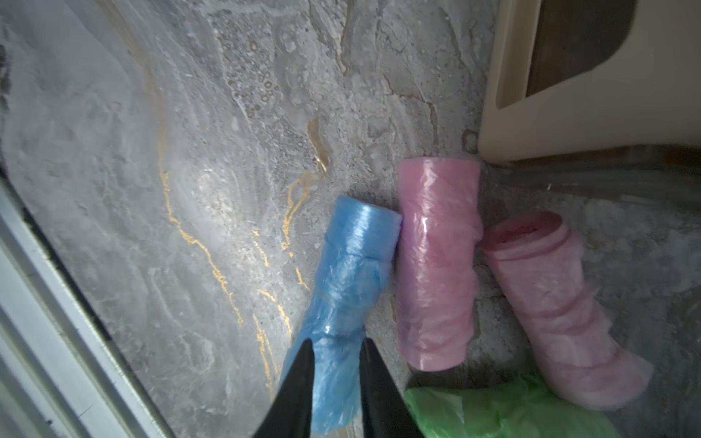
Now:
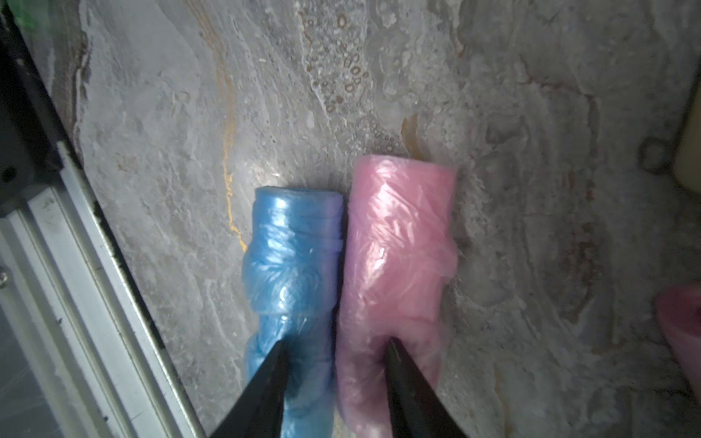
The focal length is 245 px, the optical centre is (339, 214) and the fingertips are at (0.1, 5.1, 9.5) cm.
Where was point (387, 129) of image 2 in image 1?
[297, 130]
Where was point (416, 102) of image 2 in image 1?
[316, 108]
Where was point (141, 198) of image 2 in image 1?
[77, 201]
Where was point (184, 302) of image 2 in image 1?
[129, 292]
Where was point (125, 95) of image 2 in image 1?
[52, 105]
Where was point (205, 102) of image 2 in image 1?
[138, 111]
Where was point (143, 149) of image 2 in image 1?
[76, 155]
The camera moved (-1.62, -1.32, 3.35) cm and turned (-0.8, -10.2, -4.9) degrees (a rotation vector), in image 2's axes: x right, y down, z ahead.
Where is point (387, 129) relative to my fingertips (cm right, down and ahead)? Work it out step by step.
Same point in image 1: (297, 130)
Lens distortion: small
Without the rotation = (297, 130) rotated by (0.8, 10.2, 4.9) degrees = (348, 126)
Disparity in x = 348 - 387 = -39 px
Pixels from centre = 348 - 339 = 9 px
Depth = (focal length * move right - pixels from centre * move ahead) / disparity = (245 * (-1.62) - 9 * 3.35) / (-39) = (-396.9 - 30.15) / (-39) = -427.05 / (-39) = 11.0 cm
Right of the camera ~ 2.1 cm
Down from the camera ~ -3.5 cm
Offset = (right, down, depth) - fingertips = (2.1, -3.5, 11.0) - (0.1, 5.1, 9.5) = (2.0, -8.6, 1.5) cm
Between the fingers? no
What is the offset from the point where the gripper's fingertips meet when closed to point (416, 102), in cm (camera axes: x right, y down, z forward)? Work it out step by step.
Same point in image 1: (316, 108)
Lens distortion: small
Without the rotation = (316, 108) rotated by (0.8, 10.2, 4.9) degrees = (369, 104)
Disparity in x = 369 - 416 = -47 px
Pixels from centre = 369 - 339 = 30 px
Depth = (focal length * move right - pixels from centre * move ahead) / disparity = (245 * (-1.62) - 30 * 3.35) / (-47) = (-396.9 - 100.5) / (-47) = -497.4 / (-47) = 10.6 cm
Right of the camera ~ 3.3 cm
Down from the camera ~ -4.5 cm
Offset = (right, down, depth) - fingertips = (3.3, -4.5, 10.6) - (0.1, 5.1, 9.5) = (3.2, -9.6, 1.1) cm
Between the fingers? no
